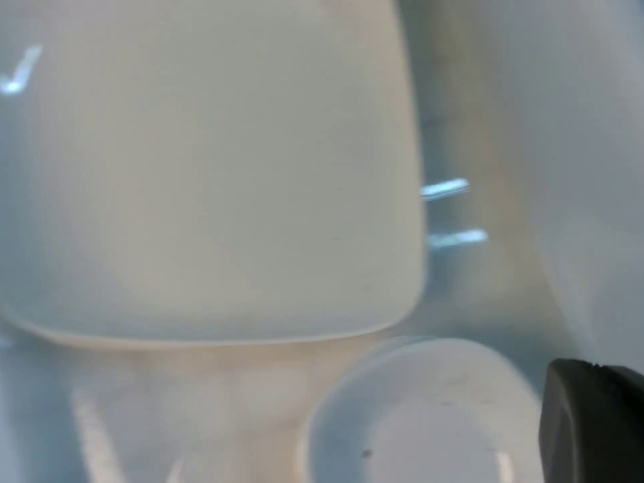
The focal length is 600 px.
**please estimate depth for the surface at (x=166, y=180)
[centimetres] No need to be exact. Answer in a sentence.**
The distance between the camera and the surface at (x=166, y=180) comes out to 35 cm.

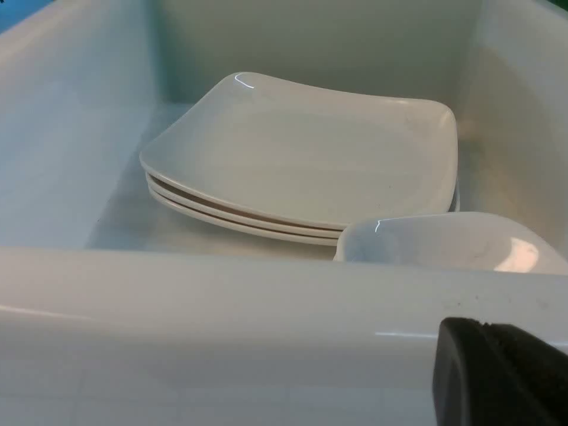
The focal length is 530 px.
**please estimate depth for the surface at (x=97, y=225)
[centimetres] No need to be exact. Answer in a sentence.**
The distance between the camera and the surface at (x=97, y=225) comes out to 37 cm.

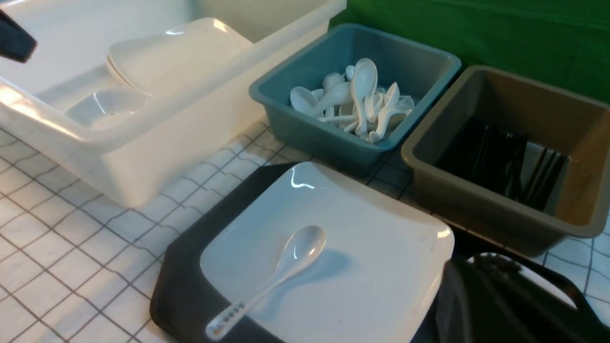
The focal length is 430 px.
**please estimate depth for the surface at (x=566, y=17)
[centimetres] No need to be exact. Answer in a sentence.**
The distance between the camera and the surface at (x=566, y=17) comes out to 61 cm.

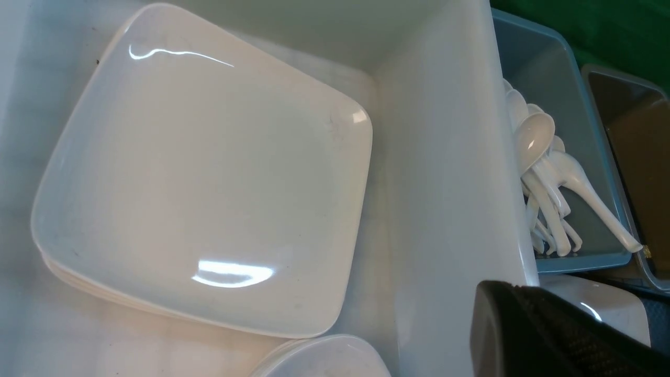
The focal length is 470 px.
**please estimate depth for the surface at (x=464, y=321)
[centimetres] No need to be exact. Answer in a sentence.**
The distance between the camera and the surface at (x=464, y=321) comes out to 38 cm.

